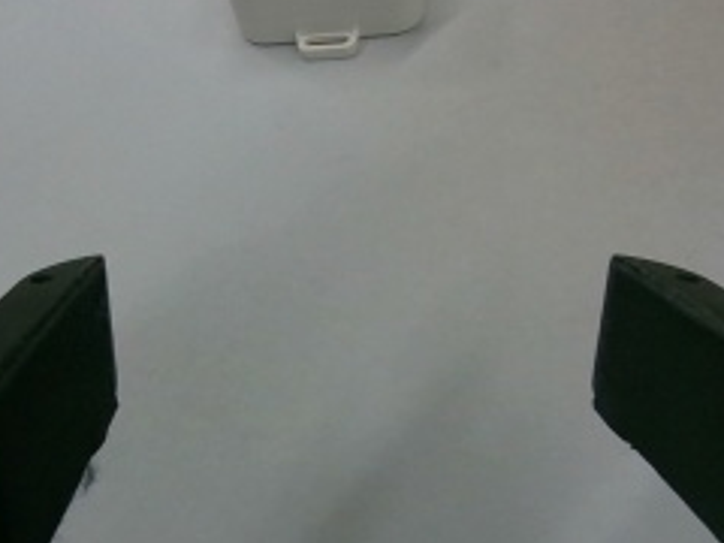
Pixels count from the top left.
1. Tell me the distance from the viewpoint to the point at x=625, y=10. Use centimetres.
23.5
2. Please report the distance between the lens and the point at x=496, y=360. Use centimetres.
17.1
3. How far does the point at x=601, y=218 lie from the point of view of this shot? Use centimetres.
19.0
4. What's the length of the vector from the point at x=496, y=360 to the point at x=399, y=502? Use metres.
0.043
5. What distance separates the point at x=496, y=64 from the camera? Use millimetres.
227
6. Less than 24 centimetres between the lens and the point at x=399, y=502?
Yes
